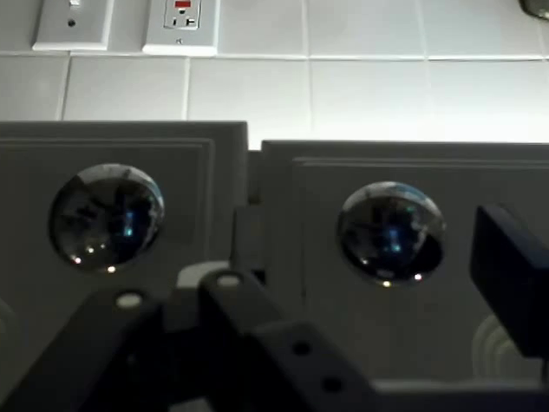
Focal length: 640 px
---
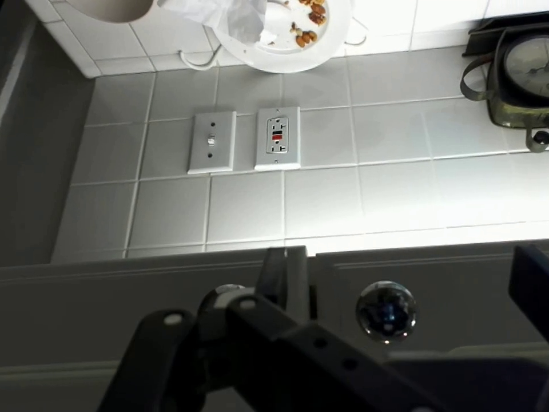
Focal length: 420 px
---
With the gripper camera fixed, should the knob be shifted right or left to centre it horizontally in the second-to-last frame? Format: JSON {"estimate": "right"}
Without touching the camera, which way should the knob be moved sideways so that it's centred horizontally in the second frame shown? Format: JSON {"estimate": "left"}
